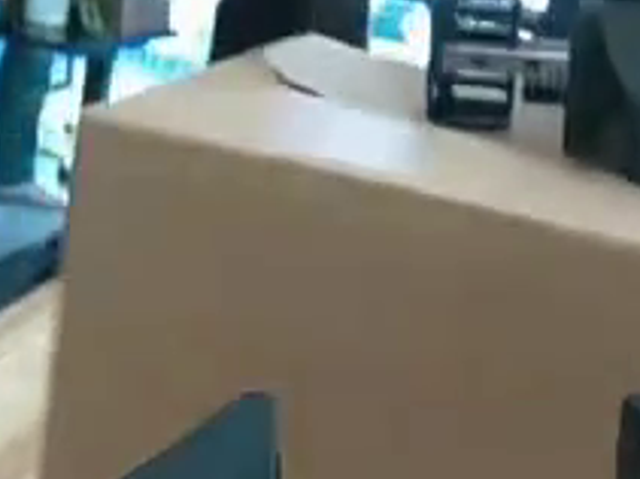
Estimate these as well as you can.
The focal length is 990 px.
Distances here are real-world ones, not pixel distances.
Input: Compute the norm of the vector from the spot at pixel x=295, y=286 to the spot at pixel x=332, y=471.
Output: 0.044 m
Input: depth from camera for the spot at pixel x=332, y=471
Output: 0.225 m
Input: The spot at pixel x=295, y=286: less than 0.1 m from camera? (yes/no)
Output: no
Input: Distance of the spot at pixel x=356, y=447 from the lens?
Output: 0.224 m
